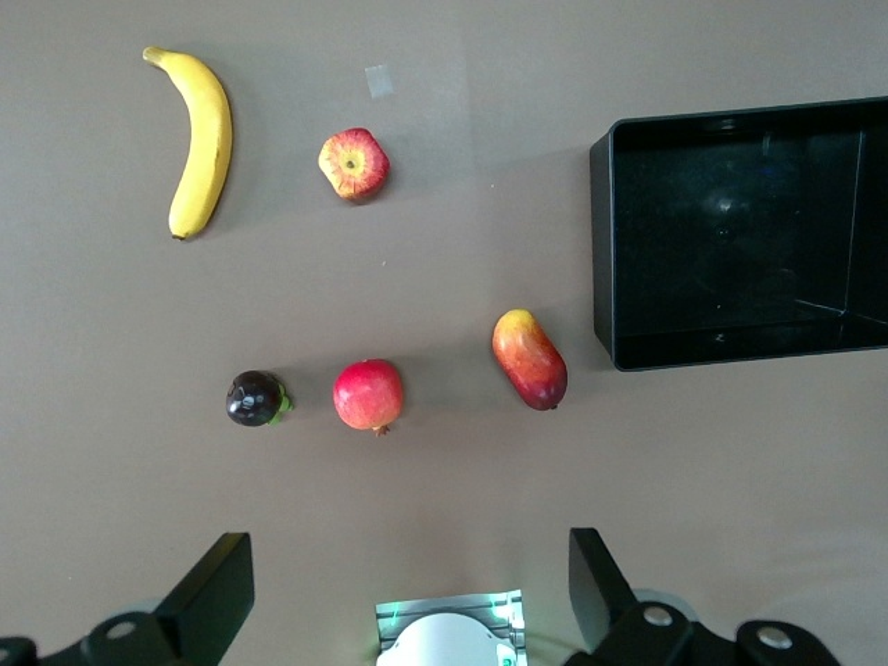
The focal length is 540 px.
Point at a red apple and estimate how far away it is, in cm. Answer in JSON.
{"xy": [353, 160], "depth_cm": 52.3}
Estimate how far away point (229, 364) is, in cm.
62.7
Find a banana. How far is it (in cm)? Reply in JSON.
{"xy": [199, 190], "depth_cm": 55.0}
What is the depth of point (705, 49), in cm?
55.8
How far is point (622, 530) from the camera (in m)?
0.692
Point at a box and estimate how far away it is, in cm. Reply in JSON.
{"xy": [741, 221], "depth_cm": 60.1}
